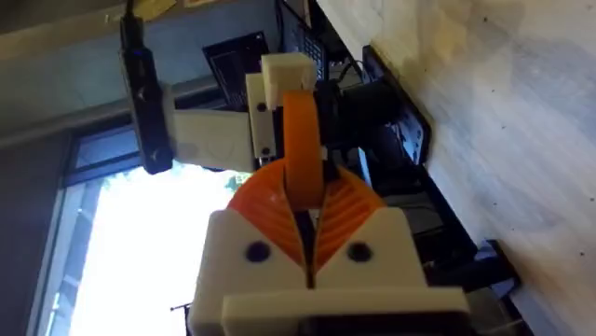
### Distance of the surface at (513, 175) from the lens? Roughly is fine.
0.3 m

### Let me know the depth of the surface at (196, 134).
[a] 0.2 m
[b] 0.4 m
[b]

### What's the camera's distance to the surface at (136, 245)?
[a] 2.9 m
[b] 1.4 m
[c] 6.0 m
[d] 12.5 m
[a]

